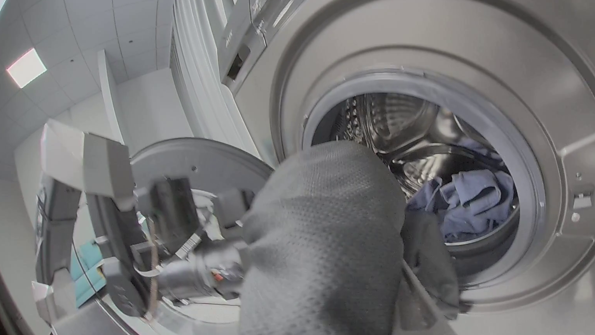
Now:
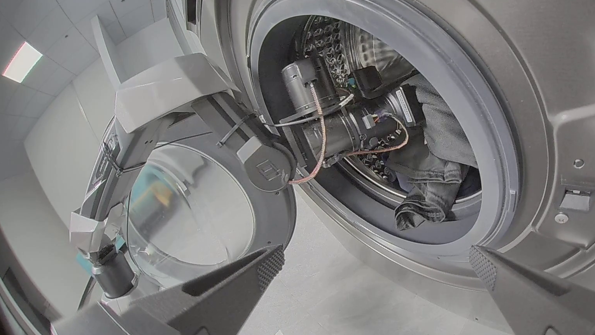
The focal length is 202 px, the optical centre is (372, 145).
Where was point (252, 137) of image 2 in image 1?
moved
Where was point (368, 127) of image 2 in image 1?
moved
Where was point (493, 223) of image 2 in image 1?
[530, 232]
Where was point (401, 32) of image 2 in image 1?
[469, 109]
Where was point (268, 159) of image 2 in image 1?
moved
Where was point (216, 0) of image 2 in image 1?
[277, 64]
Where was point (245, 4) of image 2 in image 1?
[312, 72]
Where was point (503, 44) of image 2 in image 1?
[528, 114]
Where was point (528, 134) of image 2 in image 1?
[546, 163]
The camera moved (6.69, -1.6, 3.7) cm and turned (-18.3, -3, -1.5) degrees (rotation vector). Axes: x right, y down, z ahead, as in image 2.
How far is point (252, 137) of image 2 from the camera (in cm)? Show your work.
Same point in image 1: it moved, so can't triangulate
Depth by eye ≈ 19.5 cm
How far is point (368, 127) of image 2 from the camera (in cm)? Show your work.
Same point in image 1: it moved, so can't triangulate
Depth by eye ≈ 22.3 cm
